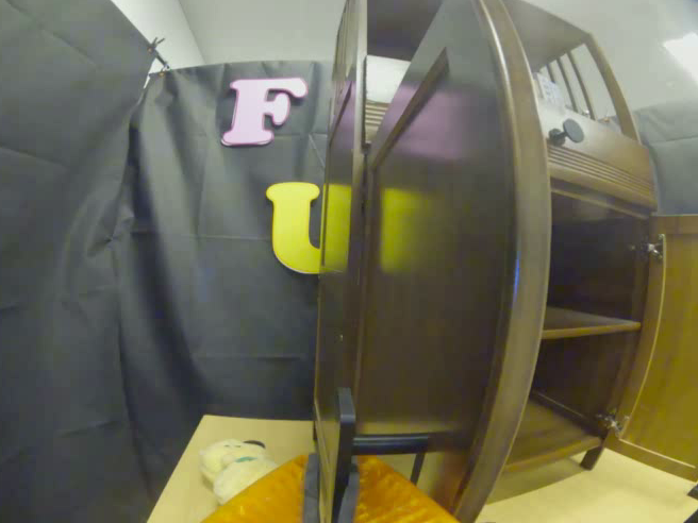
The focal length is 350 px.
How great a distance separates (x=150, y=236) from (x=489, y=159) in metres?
0.608

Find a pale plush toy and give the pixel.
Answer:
(236, 469)

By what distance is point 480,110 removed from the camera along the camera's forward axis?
0.095m

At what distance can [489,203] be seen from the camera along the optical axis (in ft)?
0.309

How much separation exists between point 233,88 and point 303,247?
40.3 centimetres

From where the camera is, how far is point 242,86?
586 millimetres

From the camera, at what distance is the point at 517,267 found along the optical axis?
0.083 meters

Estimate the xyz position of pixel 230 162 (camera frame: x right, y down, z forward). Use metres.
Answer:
(-0.217, -0.214, 0.583)

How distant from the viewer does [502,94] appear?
0.270ft

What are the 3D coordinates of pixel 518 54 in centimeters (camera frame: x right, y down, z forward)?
(5.6, -7.7, 8.0)

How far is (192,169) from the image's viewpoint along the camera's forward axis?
56.5cm

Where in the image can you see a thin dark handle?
(345, 416)

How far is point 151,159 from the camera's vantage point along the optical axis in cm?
54.2

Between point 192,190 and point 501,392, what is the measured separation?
61.3 centimetres

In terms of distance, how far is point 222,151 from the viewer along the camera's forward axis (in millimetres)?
579
